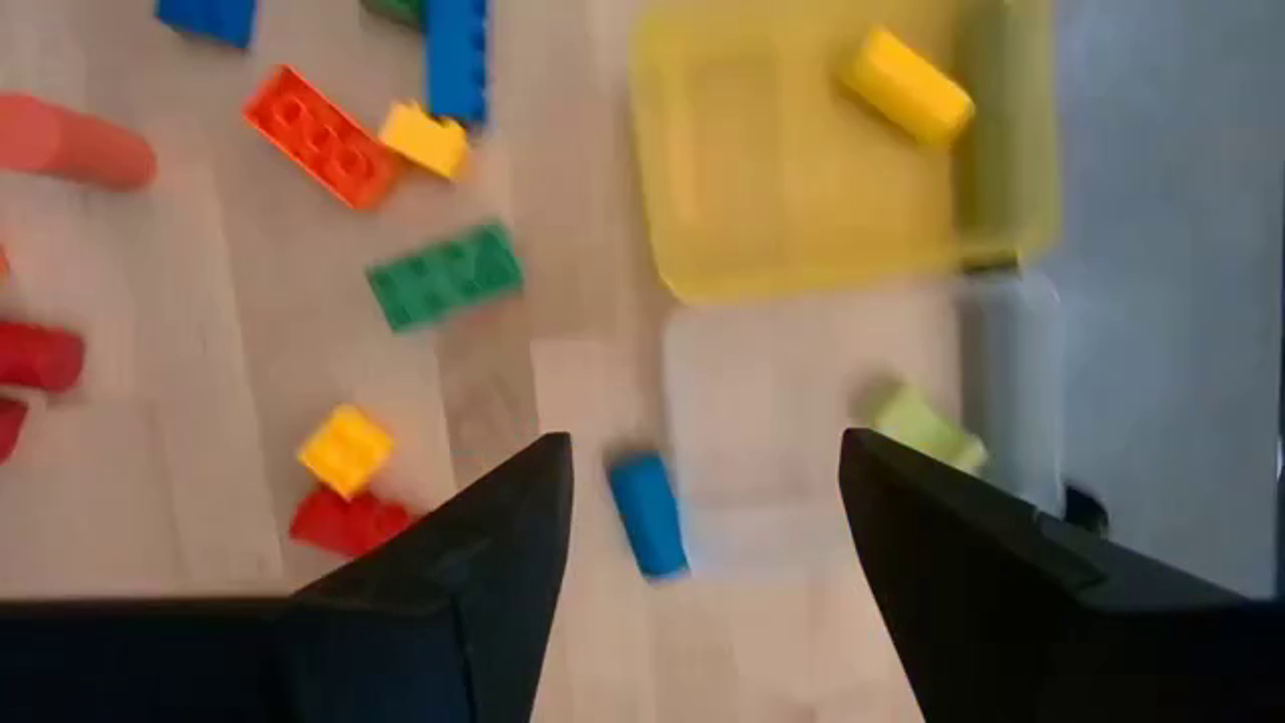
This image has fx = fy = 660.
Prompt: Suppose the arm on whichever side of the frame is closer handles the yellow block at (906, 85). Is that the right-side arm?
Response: Yes

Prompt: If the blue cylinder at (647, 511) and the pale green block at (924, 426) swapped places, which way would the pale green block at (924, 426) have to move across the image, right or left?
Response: Left

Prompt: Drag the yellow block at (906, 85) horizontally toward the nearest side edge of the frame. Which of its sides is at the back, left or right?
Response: Left

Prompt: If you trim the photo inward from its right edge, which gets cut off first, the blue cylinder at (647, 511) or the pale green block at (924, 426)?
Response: The pale green block

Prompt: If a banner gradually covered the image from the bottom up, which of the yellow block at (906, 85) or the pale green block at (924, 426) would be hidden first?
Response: The pale green block

